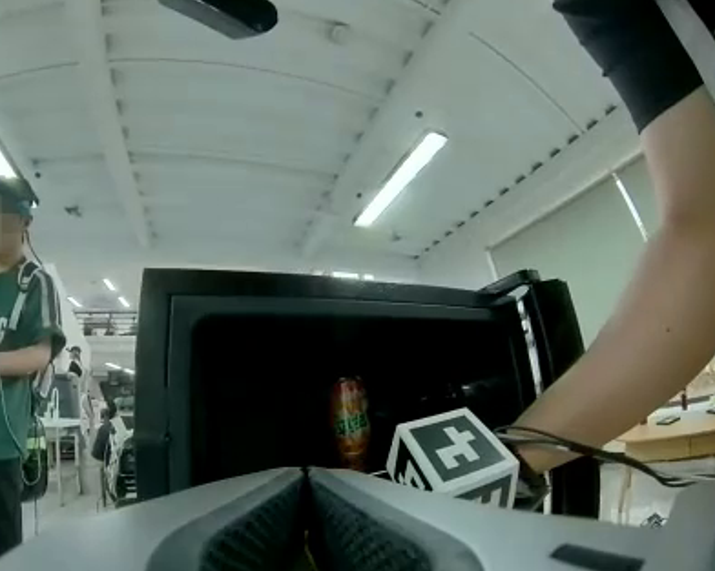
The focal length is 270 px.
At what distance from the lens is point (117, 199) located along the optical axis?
2.364 m

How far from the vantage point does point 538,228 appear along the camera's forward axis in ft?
11.807

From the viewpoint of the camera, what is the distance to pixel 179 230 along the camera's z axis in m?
3.194

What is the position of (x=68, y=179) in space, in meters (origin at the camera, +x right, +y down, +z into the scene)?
(-2.789, -1.244, 1.840)

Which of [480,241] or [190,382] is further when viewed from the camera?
[480,241]

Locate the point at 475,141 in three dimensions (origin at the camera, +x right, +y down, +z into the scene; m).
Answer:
(1.268, -1.544, 2.831)

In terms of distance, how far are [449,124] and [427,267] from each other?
2.790 m

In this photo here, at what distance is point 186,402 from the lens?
176 mm

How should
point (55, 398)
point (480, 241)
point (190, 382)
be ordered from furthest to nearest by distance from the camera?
point (480, 241) → point (55, 398) → point (190, 382)

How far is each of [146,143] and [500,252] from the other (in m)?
4.566

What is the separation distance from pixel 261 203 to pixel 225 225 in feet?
2.082

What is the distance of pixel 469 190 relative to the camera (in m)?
3.630

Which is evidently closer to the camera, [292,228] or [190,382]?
[190,382]

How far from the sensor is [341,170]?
2921 mm

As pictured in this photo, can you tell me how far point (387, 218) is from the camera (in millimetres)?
3964

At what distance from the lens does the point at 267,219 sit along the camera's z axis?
3479mm

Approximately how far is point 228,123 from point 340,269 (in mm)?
2765
